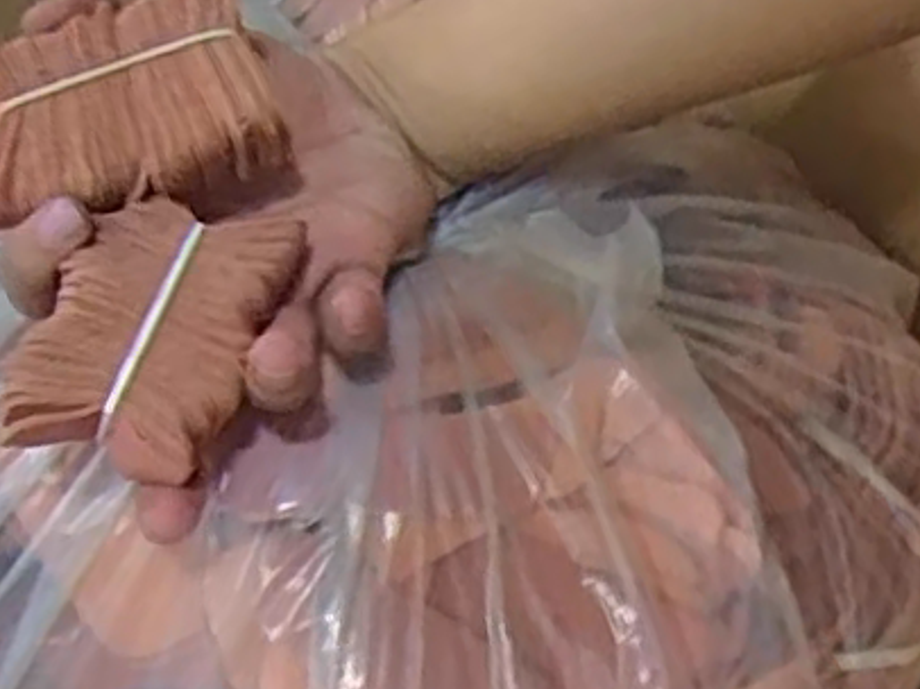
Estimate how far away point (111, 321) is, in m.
0.320
